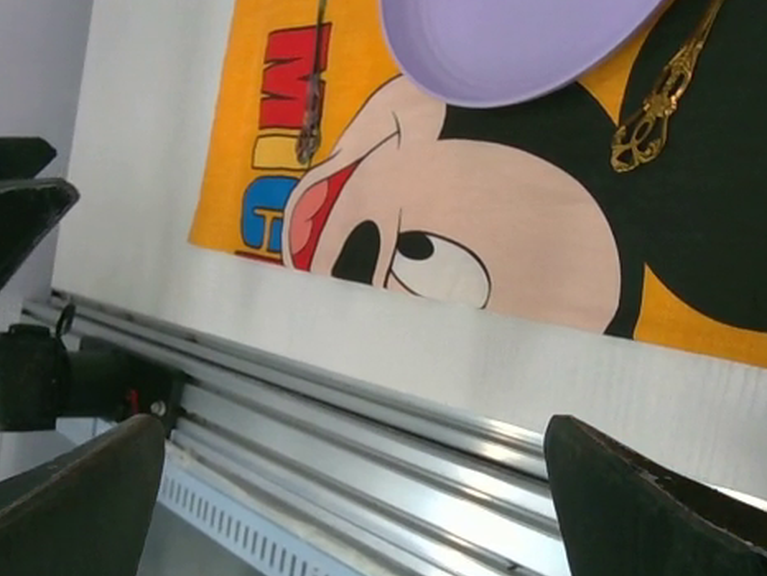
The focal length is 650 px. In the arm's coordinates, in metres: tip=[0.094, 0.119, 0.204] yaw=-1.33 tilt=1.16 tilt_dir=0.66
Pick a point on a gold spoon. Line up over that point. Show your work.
Gold spoon: at (641, 137)
Going straight down, the gripper lands at: (652, 418)
Offset right in the image: about 0.003 m
Offset up in the image: about 0.133 m
Image right, in the arm's axes = (cos(yaw), sin(yaw)) = (cos(-1.33), sin(-1.33)) = (0.238, -0.971)
Image up, in the arm's axes = (-sin(yaw), cos(yaw)) = (0.971, 0.238)
Move = offset right * image right + offset up * image up = 0.003 * (0.238, -0.971) + 0.133 * (0.971, 0.238) = (0.130, 0.029) m
Goal = tip + move = (0.094, 0.119) + (0.130, 0.029) = (0.224, 0.148) m
Distance to move = sqrt(0.130^2 + 0.029^2) = 0.133 m
Lined up before the move (within 0.02 m)? 0.133 >= 0.02, so no
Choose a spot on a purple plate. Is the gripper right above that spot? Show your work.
Purple plate: at (497, 18)
Going straight down, the gripper lands at: (652, 418)
Offset right in the image: about -0.071 m
Offset up in the image: about 0.223 m
Image right, in the arm's axes = (cos(yaw), sin(yaw)) = (cos(-1.33), sin(-1.33)) = (0.238, -0.971)
Image up, in the arm's axes = (-sin(yaw), cos(yaw)) = (0.971, 0.238)
Move = offset right * image right + offset up * image up = -0.071 * (0.238, -0.971) + 0.223 * (0.971, 0.238) = (0.200, 0.122) m
Goal = tip + move = (0.094, 0.119) + (0.200, 0.122) = (0.294, 0.241) m
Distance to move = sqrt(0.200^2 + 0.122^2) = 0.234 m
Lined up (within 0.02 m)? 0.234 >= 0.02, so no
